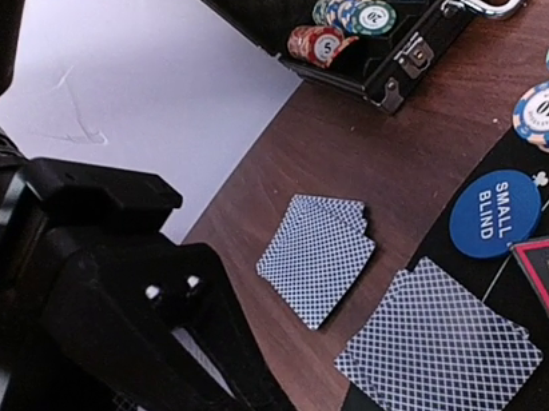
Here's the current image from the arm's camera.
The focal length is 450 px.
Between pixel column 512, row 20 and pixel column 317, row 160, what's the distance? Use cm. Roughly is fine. Approx. 19 cm
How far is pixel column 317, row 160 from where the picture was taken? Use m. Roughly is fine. Approx. 0.36 m
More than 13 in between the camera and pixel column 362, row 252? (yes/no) No
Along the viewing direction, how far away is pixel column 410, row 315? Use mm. Approx. 206 mm
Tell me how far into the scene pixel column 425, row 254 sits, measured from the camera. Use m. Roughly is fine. Approx. 0.22 m
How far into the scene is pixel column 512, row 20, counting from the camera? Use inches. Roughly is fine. Approx. 10 in
